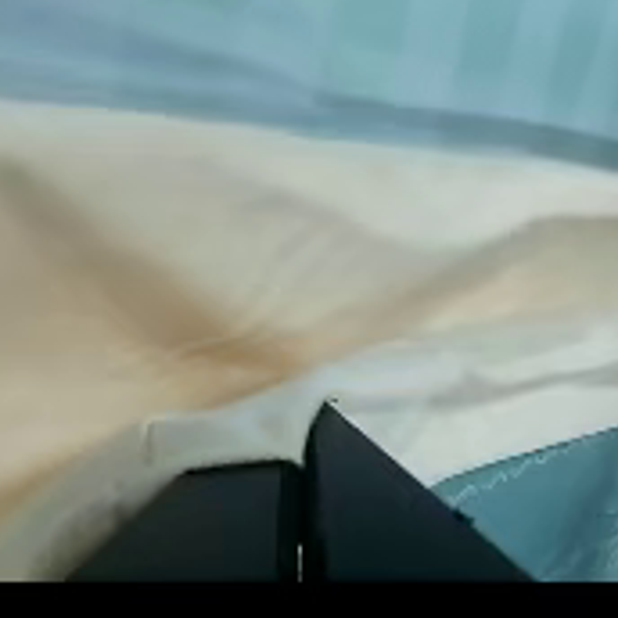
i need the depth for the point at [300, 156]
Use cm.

29

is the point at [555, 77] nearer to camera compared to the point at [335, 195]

no

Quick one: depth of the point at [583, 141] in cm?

44

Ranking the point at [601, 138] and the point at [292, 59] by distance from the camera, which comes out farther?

point at [601, 138]

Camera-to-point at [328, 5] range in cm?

28

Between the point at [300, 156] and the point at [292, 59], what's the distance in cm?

3

